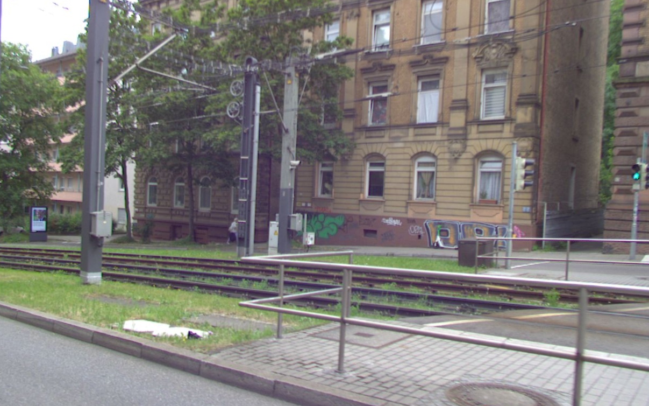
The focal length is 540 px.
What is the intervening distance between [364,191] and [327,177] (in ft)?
12.2

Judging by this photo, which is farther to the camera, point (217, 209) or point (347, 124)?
point (217, 209)

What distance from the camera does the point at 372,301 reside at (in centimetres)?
1023

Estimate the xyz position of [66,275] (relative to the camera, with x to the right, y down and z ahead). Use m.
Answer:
(-6.75, 1.84, 13.51)

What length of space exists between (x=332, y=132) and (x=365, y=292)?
16130mm

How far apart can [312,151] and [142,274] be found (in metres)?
12.5

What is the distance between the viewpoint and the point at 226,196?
3285 centimetres

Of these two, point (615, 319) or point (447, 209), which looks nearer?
point (615, 319)

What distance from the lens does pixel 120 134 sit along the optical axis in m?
32.4

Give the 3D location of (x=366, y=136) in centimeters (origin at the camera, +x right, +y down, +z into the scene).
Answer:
(208, -322, 2715)

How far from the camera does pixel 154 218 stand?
31189 mm

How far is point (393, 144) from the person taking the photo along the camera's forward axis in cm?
2630

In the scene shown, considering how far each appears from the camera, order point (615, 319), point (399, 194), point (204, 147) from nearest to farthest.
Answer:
1. point (615, 319)
2. point (399, 194)
3. point (204, 147)

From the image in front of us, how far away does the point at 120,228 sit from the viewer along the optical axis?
147 feet

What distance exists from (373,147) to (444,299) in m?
18.1

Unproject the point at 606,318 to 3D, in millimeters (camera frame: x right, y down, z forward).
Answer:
(3799, 1524, 7602)

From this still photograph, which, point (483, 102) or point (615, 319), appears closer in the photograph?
point (615, 319)

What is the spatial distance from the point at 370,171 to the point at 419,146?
116 inches

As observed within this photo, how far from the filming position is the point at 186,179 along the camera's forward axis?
35052 mm

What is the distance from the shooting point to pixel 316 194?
29.2 metres

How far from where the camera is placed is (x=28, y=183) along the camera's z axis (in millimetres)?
41055

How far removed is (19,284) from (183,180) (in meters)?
24.7

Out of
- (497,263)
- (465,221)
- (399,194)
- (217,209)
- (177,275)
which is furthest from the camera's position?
(217,209)
